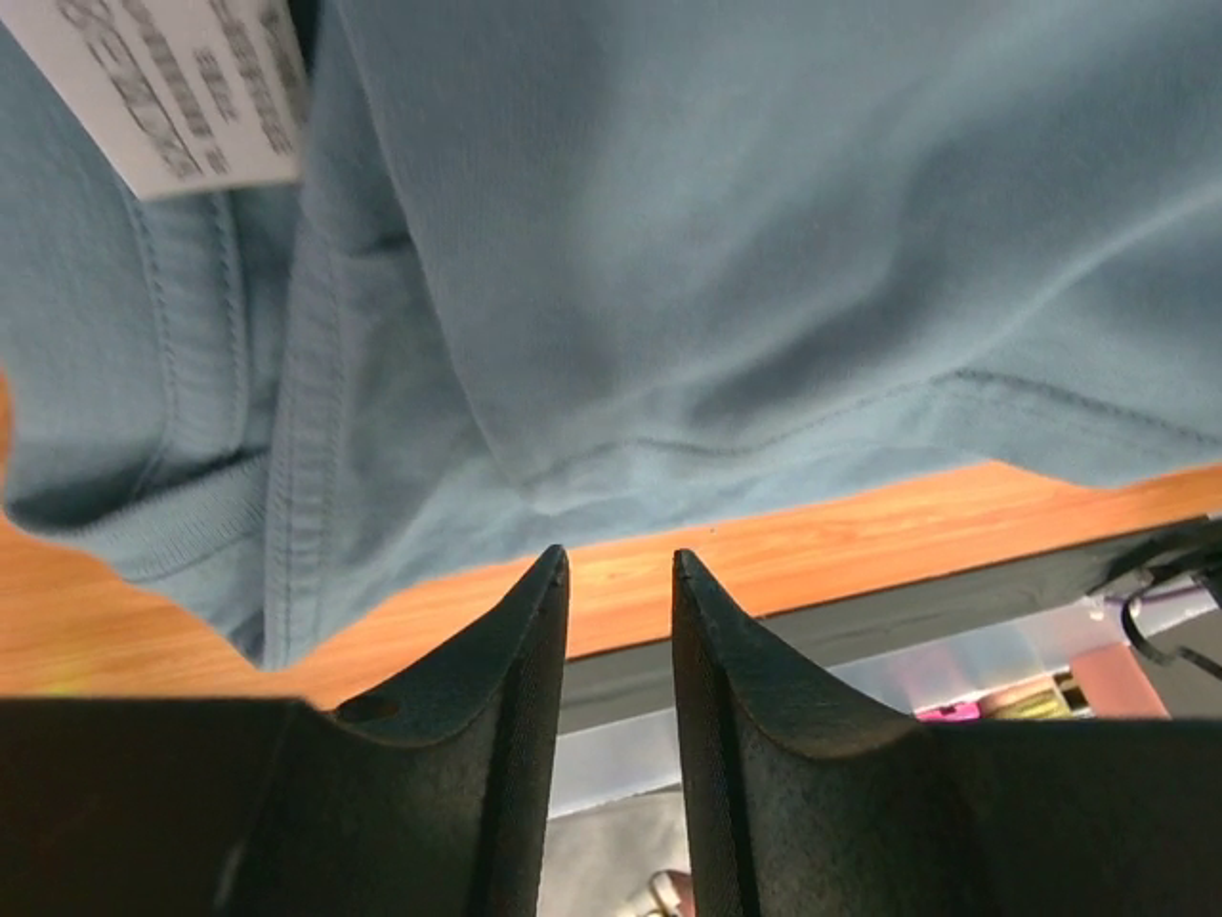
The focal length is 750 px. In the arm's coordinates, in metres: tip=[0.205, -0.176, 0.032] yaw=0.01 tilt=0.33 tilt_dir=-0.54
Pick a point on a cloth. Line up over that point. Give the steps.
Cloth: at (613, 268)
Spot straight below the gripper: (599, 501)
Offset right in the image ≈ 0.003 m
Offset up in the image ≈ 0.069 m
Image right, in the arm's axes = (cos(yaw), sin(yaw)) = (cos(0.01), sin(0.01)) = (1.000, 0.010)
Image up, in the arm's axes = (-sin(yaw), cos(yaw)) = (-0.010, 1.000)
Move = offset right × image right + offset up × image up = 0.003 × (1.000, 0.010) + 0.069 × (-0.010, 1.000) = (0.002, 0.069) m
Target = tip + move = (0.205, -0.176) + (0.002, 0.069) = (0.207, -0.107) m
Length of the move = √(0.002² + 0.069²) = 0.069 m
Lined up before the move (within 0.02 m)? 0.069 ≥ 0.02, so no
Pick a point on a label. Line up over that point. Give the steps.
Label: at (184, 86)
Spot straight below the gripper: (599, 501)
Offset right in the image ≈ -0.036 m
Offset up in the image ≈ 0.100 m
Image right, in the arm's axes = (cos(yaw), sin(yaw)) = (cos(0.01), sin(0.01)) = (1.000, 0.010)
Image up, in the arm's axes = (-sin(yaw), cos(yaw)) = (-0.010, 1.000)
Move = offset right × image right + offset up × image up = -0.036 × (1.000, 0.010) + 0.100 × (-0.010, 1.000) = (-0.037, 0.100) m
Target = tip + move = (0.205, -0.176) + (-0.037, 0.100) = (0.168, -0.076) m
Length of the move = √((-0.037)² + 0.100²) = 0.107 m
Lined up before the move (within 0.02 m)? 0.107 ≥ 0.02, so no
